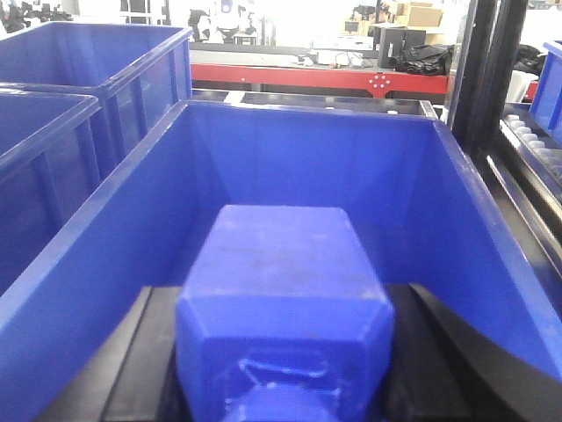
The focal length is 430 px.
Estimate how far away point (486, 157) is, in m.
0.863
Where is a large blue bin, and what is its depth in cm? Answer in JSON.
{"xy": [430, 226], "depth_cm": 51.4}
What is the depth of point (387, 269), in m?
0.559
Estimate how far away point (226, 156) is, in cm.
61.5
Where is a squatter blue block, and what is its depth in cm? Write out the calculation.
Pixel: (285, 311)
Edge pixels: (177, 313), (392, 313)
Size in pixels = 392 - 177 = 215 px
Real size ≈ 3.8 cm
Depth = focal length × real size / size in pixels = 430 × 3.8 / 215 = 7.6 cm
